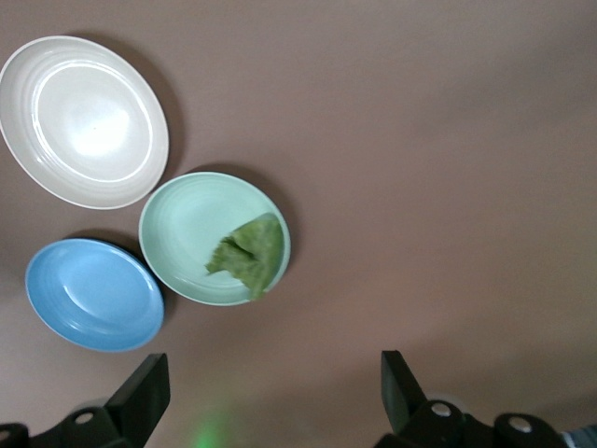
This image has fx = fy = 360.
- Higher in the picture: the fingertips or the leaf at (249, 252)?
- the leaf at (249, 252)
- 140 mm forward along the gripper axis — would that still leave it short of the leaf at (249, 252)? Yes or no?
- yes
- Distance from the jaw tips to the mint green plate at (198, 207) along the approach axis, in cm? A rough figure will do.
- roughly 32 cm
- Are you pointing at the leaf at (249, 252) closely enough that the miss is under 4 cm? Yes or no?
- no
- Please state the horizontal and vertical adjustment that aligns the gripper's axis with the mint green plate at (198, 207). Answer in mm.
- 122 mm to the left / 47 mm up
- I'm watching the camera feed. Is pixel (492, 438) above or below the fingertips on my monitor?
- below
